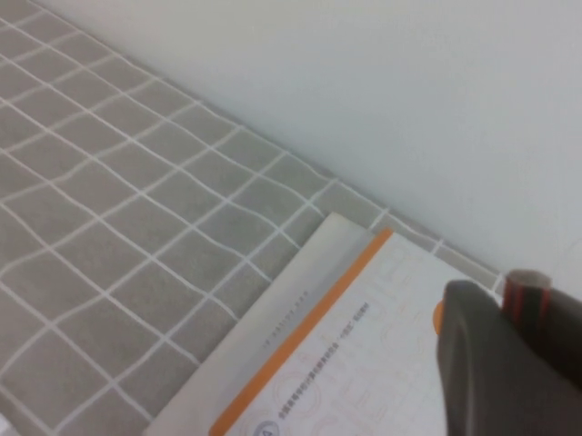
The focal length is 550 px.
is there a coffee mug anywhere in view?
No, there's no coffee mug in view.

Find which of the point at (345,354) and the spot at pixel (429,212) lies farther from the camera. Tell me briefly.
It would be the spot at pixel (429,212).

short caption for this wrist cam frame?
Striped pale item on grey tiles

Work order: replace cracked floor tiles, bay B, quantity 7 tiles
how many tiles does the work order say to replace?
The work order says to replace 7 tiles.

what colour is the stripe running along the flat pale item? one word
Orange

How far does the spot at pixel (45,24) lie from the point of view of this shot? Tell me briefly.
It's 0.517m away.

